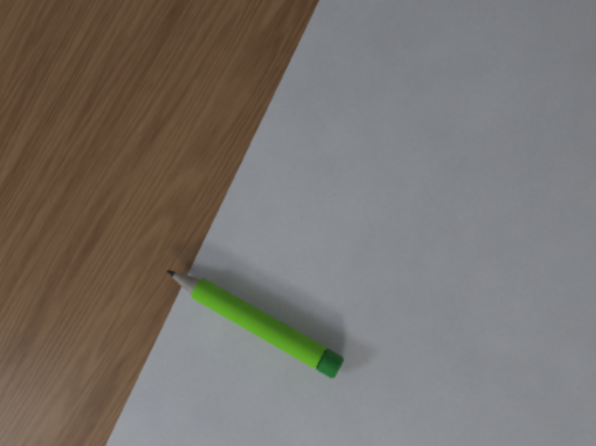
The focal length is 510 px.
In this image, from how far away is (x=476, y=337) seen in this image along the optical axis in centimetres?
20.0

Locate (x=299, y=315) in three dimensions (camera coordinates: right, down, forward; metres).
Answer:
(0.000, 0.039, 0.214)

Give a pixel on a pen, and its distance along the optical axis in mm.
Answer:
(262, 324), 206 mm

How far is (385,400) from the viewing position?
20.4 cm

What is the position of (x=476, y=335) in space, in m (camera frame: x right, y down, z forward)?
(0.069, 0.044, 0.200)

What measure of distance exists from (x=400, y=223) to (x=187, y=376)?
0.375 feet

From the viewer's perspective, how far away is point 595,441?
190 millimetres

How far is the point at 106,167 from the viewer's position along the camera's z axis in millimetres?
237

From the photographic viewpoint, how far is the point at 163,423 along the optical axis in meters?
0.221

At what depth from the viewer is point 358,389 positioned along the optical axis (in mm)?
207

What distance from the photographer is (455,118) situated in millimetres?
209

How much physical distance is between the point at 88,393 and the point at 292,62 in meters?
0.177

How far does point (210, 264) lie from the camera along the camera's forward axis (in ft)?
0.732

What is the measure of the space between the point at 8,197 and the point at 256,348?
145 mm
